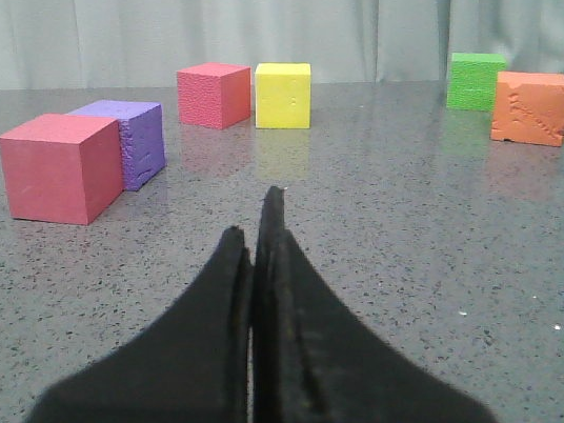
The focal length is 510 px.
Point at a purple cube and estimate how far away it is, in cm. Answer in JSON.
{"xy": [141, 137], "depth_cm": 41.7}
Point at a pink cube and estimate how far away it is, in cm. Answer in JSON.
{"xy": [214, 89], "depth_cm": 55.7}
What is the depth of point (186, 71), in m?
0.57
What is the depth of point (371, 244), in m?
0.33
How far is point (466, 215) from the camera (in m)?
0.37
